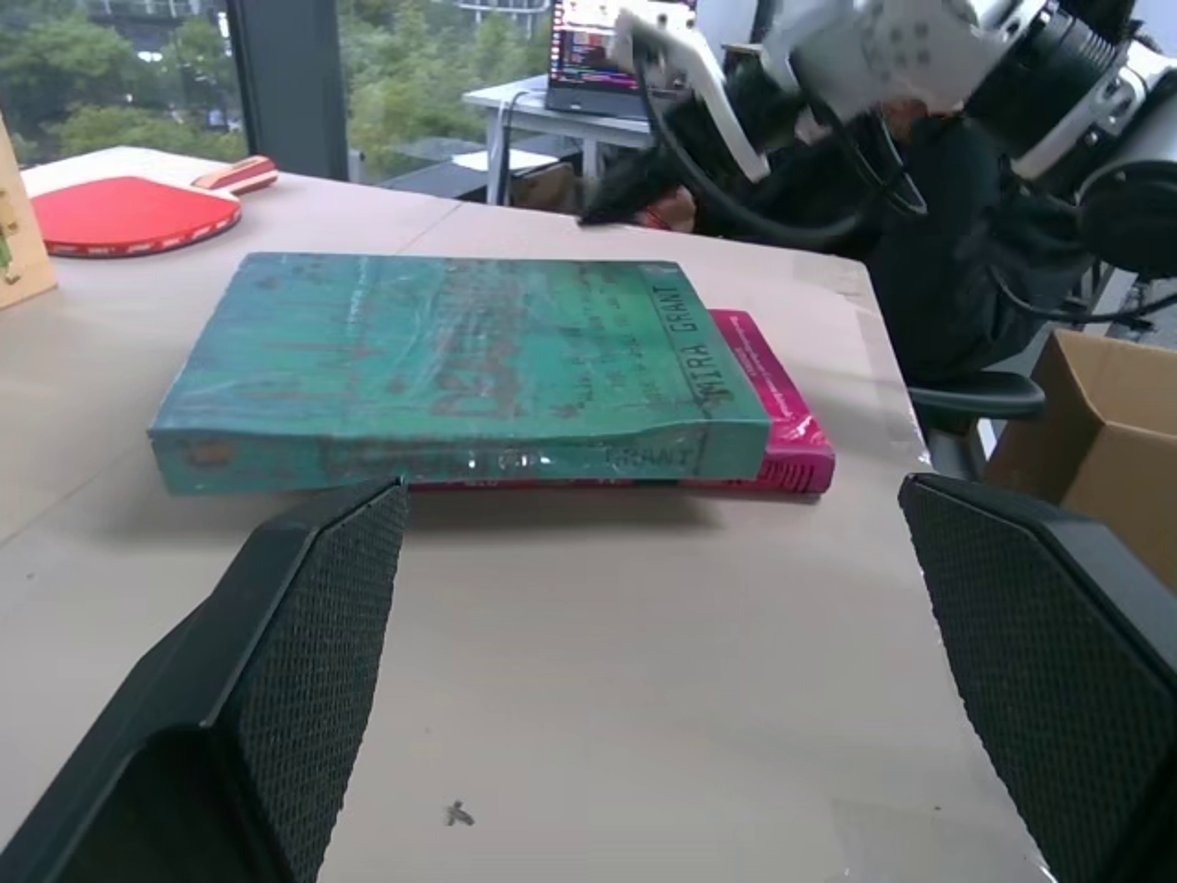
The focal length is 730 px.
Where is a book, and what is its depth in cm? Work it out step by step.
Pixel: (341, 368)
Edge pixels: (179, 375), (736, 360)
Span in pixels = sqrt((736 - 179)**2 + (375 - 360)**2) = 557 px
Physical span ~ 24.0 cm
Depth = focal length * physical span / span in pixels = 730 * 24.0 / 557 = 31.5 cm
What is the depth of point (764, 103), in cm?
35.0
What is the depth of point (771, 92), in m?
0.348
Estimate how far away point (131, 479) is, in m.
0.310
